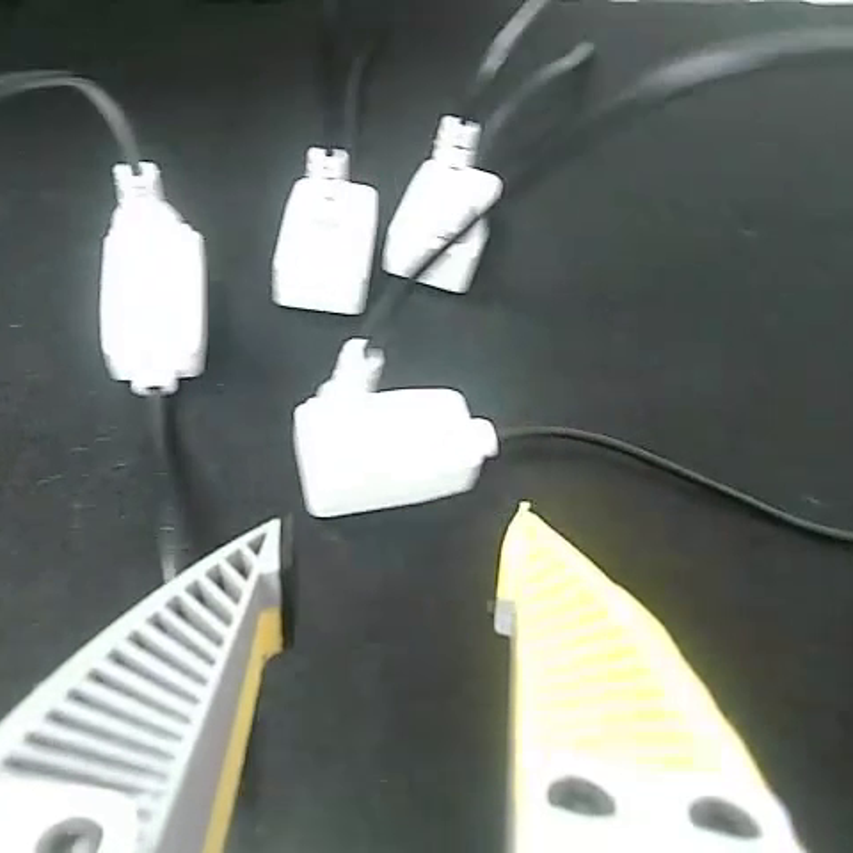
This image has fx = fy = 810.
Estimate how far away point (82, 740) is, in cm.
8.4
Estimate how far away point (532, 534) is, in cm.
12.4
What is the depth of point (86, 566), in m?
0.218
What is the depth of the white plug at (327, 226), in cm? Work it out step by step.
Actual span ≈ 5.2 cm
Endpoints: (317, 309), (337, 150)
Span in pixels = √((337 − 317)² + (309 − 150)²) = 160 px
Distance from the camera = focal length × actual span ÷ span in pixels = 810 × 5.2 ÷ 160 = 26.3 cm
